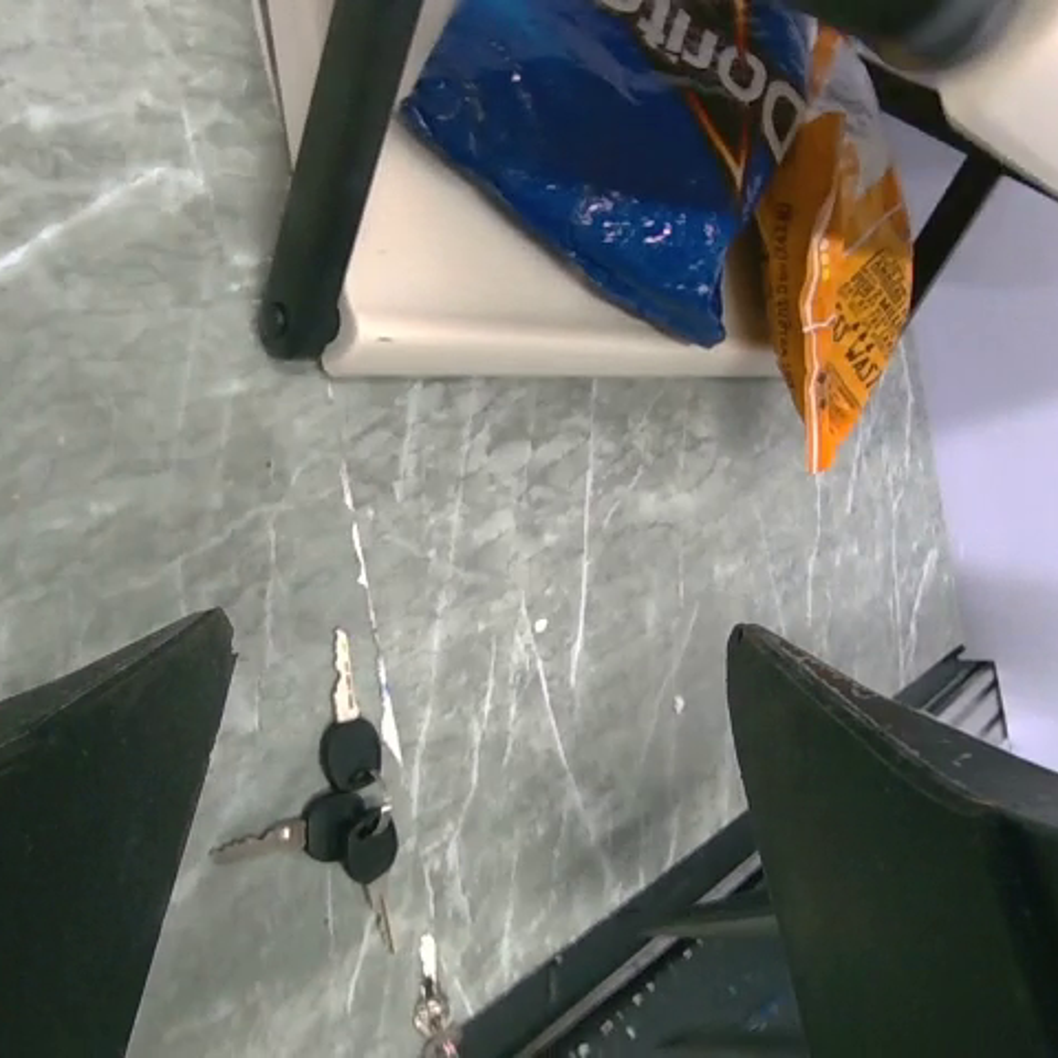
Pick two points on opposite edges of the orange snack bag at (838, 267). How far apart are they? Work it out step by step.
Actual span ~ 18.1 cm
Endpoints: (812, 53), (857, 418)
Span in the image = sqrt((857 - 812)**2 + (418 - 53)**2) = 368 px
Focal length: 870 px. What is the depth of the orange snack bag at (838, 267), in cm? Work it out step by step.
Depth = focal length * actual span / span in the image = 870 * 18.1 / 368 = 42.8 cm
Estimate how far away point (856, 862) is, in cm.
9.2
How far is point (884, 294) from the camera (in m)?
0.479
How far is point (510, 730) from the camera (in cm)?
35.0
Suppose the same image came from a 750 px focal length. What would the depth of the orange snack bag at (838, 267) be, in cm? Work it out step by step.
Depth = focal length * actual span / span in the image = 750 * 18.1 / 368 = 36.9 cm
